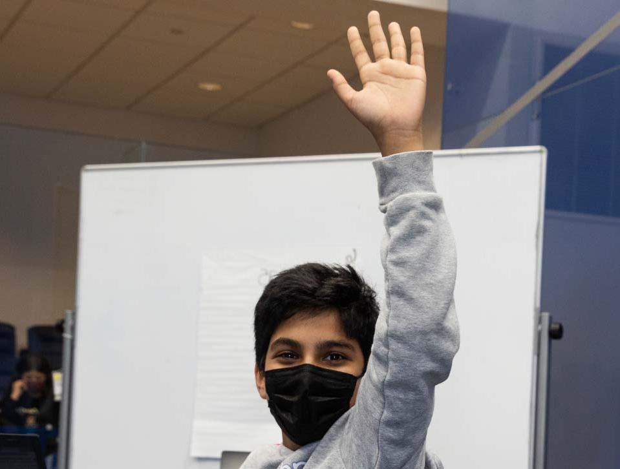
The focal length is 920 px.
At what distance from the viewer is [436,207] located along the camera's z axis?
0.98 metres

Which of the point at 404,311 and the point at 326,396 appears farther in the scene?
the point at 326,396

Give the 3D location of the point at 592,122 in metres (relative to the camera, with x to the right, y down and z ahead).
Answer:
(0.65, -0.26, 2.13)

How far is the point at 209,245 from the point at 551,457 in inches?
40.2

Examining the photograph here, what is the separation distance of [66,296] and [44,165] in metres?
1.03

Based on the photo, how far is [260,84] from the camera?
6273 mm

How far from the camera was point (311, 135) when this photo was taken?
657 centimetres

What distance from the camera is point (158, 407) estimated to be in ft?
7.59

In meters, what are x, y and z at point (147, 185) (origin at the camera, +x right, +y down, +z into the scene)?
(-0.42, -0.13, 2.40)

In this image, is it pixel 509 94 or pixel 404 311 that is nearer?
pixel 404 311

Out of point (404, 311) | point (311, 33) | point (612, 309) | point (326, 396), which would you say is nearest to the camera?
point (404, 311)

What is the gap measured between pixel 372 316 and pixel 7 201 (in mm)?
6126

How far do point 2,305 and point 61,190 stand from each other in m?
0.96

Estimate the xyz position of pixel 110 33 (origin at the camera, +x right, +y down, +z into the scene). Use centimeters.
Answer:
(-114, -115, 529)

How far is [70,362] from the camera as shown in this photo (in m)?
2.43

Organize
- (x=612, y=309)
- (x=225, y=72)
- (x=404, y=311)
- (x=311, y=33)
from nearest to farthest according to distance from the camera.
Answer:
(x=404, y=311)
(x=612, y=309)
(x=311, y=33)
(x=225, y=72)

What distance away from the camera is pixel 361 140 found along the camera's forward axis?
5766mm

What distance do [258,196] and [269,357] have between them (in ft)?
3.81

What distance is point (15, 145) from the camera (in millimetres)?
6906

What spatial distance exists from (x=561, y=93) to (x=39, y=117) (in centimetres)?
548

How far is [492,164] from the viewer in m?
2.08

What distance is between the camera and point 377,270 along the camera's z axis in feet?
7.10

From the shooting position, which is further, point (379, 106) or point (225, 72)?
point (225, 72)
